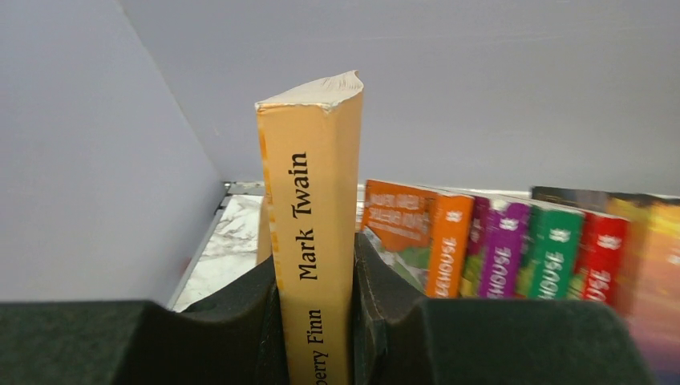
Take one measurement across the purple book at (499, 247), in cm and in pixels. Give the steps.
Real size ≈ 1.9 cm
Endpoints: (486, 246), (521, 251)
Size in the image = √((521 − 486)² + (251 − 246)²) = 35 px
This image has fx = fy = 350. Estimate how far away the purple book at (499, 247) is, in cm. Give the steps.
Distance from the camera = focal length × real size / size in the image = 350 × 1.9 / 35 = 19.0 cm
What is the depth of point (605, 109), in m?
0.39
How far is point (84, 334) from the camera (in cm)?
3.2
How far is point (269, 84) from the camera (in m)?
0.46
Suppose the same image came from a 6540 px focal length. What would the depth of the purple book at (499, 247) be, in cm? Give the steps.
Distance from the camera = focal length × real size / size in the image = 6540 × 1.9 / 35 = 355.0 cm
